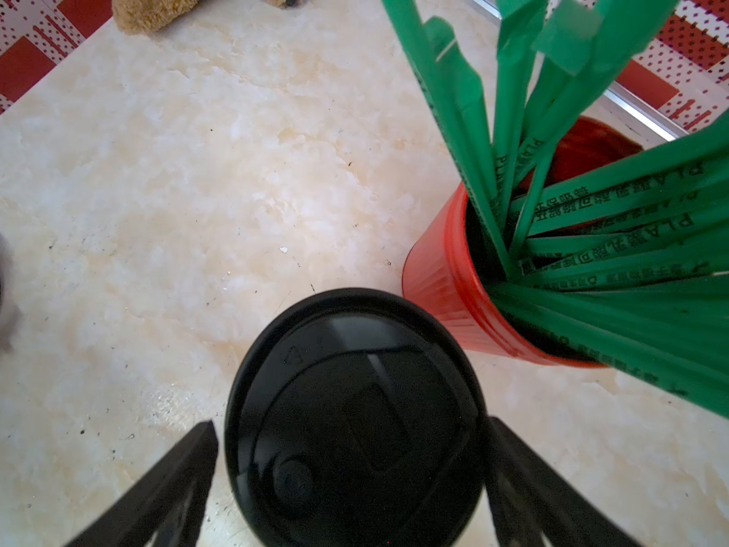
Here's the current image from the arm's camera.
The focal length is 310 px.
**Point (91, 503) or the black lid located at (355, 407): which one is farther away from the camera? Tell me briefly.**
Point (91, 503) is farther.

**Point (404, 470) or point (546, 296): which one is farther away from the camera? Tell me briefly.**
Point (546, 296) is farther.

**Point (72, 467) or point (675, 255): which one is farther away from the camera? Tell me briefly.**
Point (72, 467) is farther.

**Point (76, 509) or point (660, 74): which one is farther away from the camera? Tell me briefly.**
Point (660, 74) is farther.

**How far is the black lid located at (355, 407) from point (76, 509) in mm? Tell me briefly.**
That's roughly 320 millimetres.

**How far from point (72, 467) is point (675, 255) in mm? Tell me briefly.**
Straight line: 426 millimetres.

